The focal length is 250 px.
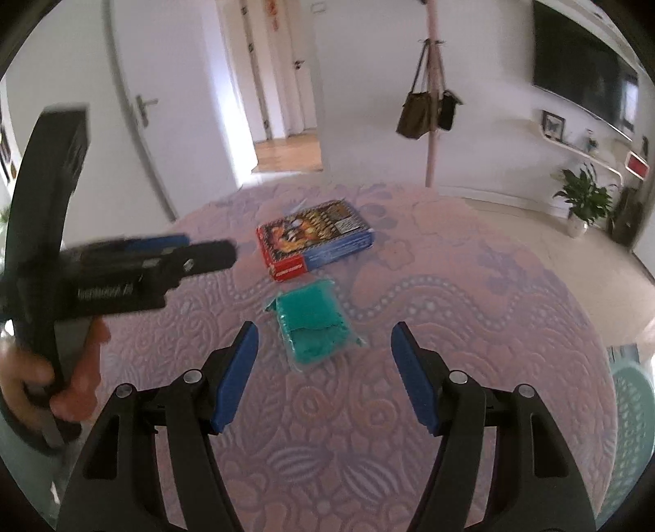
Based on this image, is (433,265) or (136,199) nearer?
(433,265)

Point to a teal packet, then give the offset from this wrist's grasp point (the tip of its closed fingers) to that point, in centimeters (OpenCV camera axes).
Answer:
[313, 330], offset (-0.9, 0.1, 1.5)

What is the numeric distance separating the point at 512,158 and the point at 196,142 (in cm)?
206.5

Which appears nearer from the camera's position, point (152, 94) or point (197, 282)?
point (197, 282)

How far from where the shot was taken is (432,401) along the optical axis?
0.067 meters

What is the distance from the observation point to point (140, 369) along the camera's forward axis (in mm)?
156

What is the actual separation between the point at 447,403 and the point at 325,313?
0.313ft

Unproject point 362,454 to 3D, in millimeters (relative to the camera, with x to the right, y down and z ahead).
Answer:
(20, 101, 107)

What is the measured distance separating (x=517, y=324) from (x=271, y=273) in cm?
19.1

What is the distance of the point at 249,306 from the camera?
18.7cm

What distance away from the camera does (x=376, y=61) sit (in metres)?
1.051

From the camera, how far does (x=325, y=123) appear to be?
1438mm

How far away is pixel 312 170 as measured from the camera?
2035 millimetres

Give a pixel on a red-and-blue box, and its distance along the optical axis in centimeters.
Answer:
[313,240], 20.1 centimeters

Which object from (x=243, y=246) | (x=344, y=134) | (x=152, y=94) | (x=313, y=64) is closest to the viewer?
(x=243, y=246)

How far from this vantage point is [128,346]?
0.565 feet

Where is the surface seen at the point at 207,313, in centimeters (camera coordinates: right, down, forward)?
(-9.7, 3.9, 18.8)

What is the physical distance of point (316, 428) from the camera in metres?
0.121

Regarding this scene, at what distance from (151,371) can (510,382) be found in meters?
0.260

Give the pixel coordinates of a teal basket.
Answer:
[633, 413]
